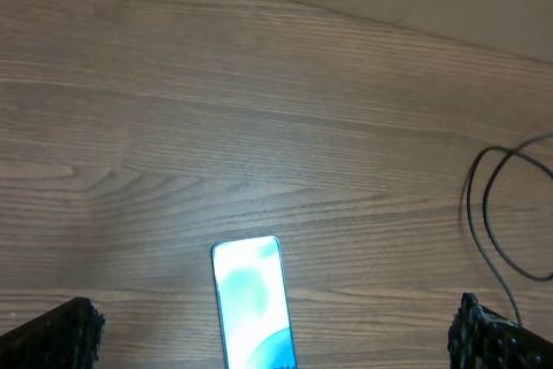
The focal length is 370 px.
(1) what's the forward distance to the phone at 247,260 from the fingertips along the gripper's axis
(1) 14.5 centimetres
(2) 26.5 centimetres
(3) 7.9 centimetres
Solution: 2
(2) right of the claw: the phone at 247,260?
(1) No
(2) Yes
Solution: 1
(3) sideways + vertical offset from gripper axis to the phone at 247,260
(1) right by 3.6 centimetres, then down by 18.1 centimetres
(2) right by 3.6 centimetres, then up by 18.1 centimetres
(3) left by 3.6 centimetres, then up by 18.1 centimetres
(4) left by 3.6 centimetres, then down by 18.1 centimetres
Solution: 4
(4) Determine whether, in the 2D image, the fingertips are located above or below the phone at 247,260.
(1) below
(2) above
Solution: 1
